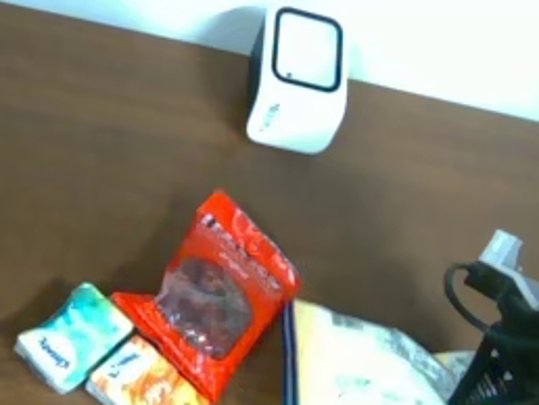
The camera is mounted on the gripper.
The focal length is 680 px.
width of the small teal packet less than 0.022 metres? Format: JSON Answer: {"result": false}
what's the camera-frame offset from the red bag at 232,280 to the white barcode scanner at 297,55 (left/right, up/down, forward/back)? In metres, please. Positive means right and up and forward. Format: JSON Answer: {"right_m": 0.071, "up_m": 0.223, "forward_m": 0.111}
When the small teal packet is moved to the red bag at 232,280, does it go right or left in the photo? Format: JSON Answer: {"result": "right"}
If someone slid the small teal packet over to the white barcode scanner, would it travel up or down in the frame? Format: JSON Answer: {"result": "up"}
